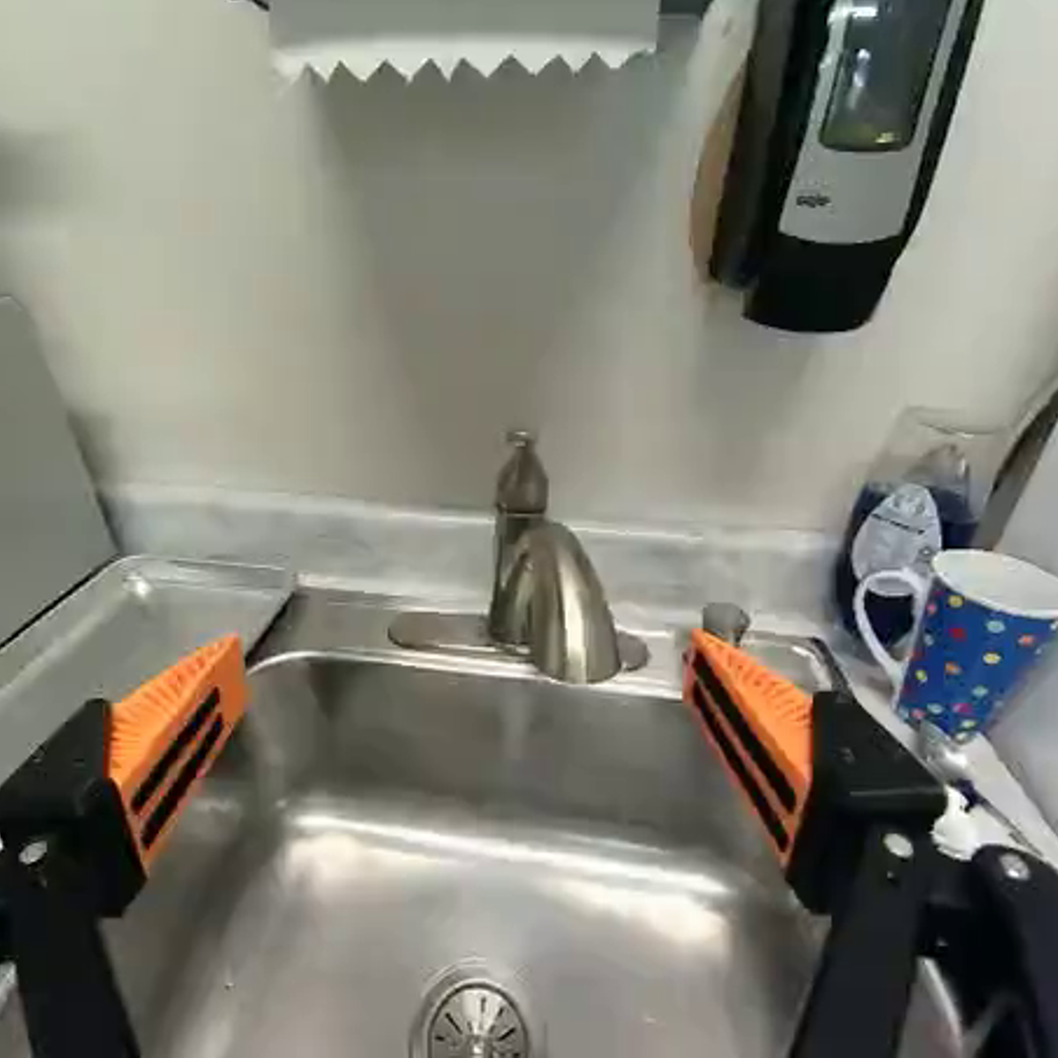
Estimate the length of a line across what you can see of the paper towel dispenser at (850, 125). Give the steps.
True size ~ 12.9 cm
Edge pixels: (742, 105), (941, 143)
Size in the image = sqrt((941 - 742)**2 + (143 - 105)**2) = 203 px
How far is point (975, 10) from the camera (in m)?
0.310
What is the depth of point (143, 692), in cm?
14.6
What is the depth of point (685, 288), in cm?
48.7
